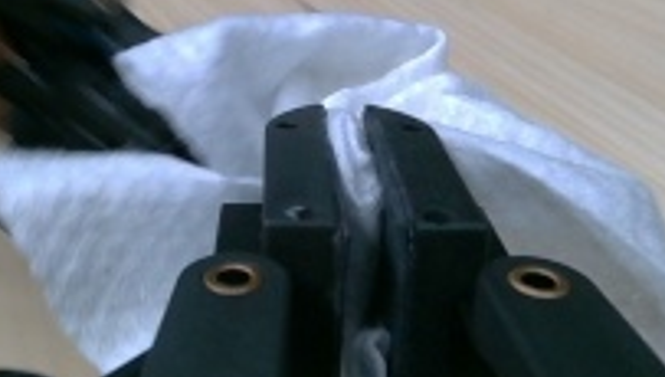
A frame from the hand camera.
**Question:** Let me know the depth of pixel (286, 290). Use inches. Tell me briefly.
**Answer:** The distance between the lens and pixel (286, 290) is 2.6 inches.

**Question:** Let me know the depth of pixel (34, 349). Use inches. Tell me briefly.
**Answer:** The distance between the lens and pixel (34, 349) is 10.4 inches.

**Question:** Let me know the depth of pixel (234, 309). Use inches. Tell me briefly.
**Answer:** The distance between the lens and pixel (234, 309) is 2.5 inches.

